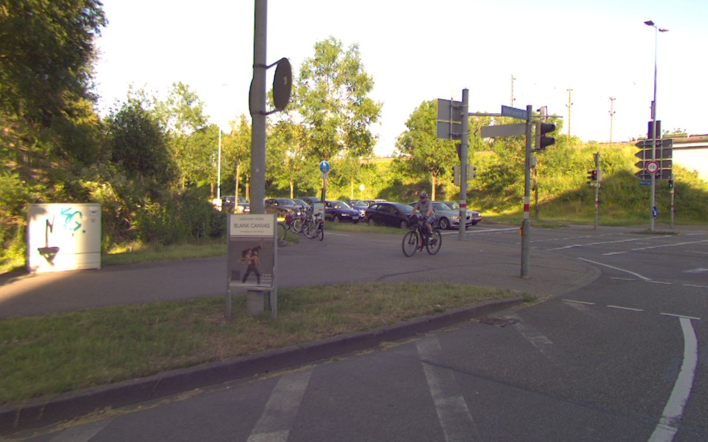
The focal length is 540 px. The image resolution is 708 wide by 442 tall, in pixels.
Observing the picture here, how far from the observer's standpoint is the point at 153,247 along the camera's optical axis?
1231 cm

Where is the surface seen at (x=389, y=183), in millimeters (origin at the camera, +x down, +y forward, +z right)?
(-4522, 68264, 4405)

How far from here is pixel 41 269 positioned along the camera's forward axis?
8.59m

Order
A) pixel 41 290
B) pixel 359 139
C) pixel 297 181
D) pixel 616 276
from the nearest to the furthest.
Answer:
pixel 41 290 < pixel 616 276 < pixel 359 139 < pixel 297 181

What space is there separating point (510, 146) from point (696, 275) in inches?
1305

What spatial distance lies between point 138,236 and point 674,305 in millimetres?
11517

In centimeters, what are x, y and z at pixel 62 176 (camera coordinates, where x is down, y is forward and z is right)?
(-107, 1312, -742)

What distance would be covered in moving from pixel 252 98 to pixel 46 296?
3703 millimetres

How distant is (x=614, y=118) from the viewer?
7405 centimetres

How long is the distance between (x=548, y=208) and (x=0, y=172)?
144 ft

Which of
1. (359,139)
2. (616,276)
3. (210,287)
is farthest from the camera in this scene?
(359,139)

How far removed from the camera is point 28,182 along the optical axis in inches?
472

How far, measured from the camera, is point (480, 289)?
341 inches

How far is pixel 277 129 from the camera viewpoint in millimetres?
30062

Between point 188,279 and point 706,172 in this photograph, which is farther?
point 706,172

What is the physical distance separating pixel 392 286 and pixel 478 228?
828 inches

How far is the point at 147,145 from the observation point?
26113 millimetres

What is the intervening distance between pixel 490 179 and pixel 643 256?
1650 inches

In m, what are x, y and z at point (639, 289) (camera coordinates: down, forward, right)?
(1.17, 10.11, 5.10)

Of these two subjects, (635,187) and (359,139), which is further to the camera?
(635,187)

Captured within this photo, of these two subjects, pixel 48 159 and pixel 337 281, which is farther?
pixel 48 159

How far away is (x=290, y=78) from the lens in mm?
5971

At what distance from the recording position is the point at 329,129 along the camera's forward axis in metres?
25.9
